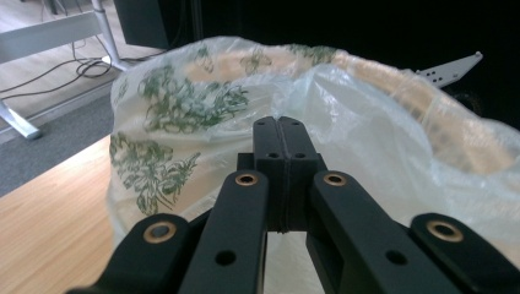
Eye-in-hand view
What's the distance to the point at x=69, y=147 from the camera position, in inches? Approx. 53 in
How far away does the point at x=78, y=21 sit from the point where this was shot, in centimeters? Approx. 165 cm
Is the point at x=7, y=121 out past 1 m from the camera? Yes
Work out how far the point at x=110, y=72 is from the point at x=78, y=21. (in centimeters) Approx. 36 cm
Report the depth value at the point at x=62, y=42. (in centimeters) Approx. 162 cm
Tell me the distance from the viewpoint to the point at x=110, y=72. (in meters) Approx. 1.89 m
